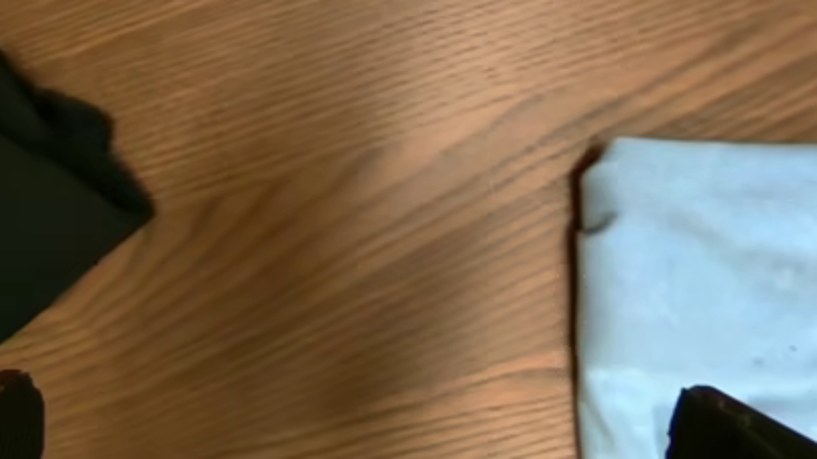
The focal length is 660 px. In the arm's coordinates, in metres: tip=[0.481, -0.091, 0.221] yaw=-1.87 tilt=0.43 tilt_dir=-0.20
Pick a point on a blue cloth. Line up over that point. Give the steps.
Blue cloth: at (793, 269)
Where the gripper would land: (379, 233)
Offset right in the image: about 0.184 m
Offset up in the image: about -0.011 m
Image right, in the arm's axes = (cos(yaw), sin(yaw)) = (cos(-1.87), sin(-1.87)) = (-0.295, -0.956)
Image up, in the arm's axes = (-sin(yaw), cos(yaw)) = (0.956, -0.295)
Move = offset right * image right + offset up * image up = 0.184 * (-0.295, -0.956) + (-0.011) * (0.956, -0.295) = (-0.065, -0.173) m
Goal = tip + move = (0.481, -0.091) + (-0.065, -0.173) = (0.416, -0.264) m
Distance to move = sqrt((-0.065)^2 + (-0.173)^2) = 0.185 m
Lined up to begin with (within 0.02 m)? 0.185 >= 0.02, so no
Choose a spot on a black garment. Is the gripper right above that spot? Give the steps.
Black garment: at (25, 202)
Where the gripper would land: (379, 233)
Offset right in the image: about -0.152 m
Offset up in the image: about 0.016 m
Image right, in the arm's axes = (cos(yaw), sin(yaw)) = (cos(-1.87), sin(-1.87)) = (-0.295, -0.956)
Image up, in the arm's axes = (-sin(yaw), cos(yaw)) = (0.956, -0.295)
Move = offset right * image right + offset up * image up = -0.152 * (-0.295, -0.956) + 0.016 * (0.956, -0.295) = (0.060, 0.141) m
Goal = tip + move = (0.481, -0.091) + (0.060, 0.141) = (0.541, 0.050) m
Distance to move = sqrt(0.060^2 + 0.141^2) = 0.153 m
Lined up (within 0.02 m)? 0.153 >= 0.02, so no
